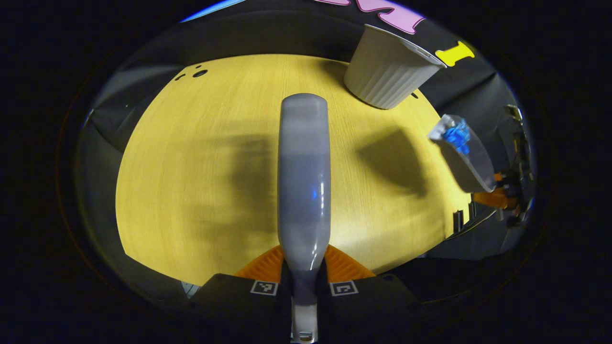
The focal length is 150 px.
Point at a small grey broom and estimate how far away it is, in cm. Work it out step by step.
Position in the image: (304, 181)
Endpoints: (278, 218), (330, 218)
Size in the image = 330 - 278 = 52 px
Real size: about 3.8 cm
Distance = focal length * real size / size in the image = 150 * 3.8 / 52 = 11.0 cm
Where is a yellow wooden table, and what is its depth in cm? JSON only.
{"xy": [201, 181], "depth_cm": 19.9}
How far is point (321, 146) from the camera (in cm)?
11.1
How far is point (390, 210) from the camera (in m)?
0.233
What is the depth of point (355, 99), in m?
0.313
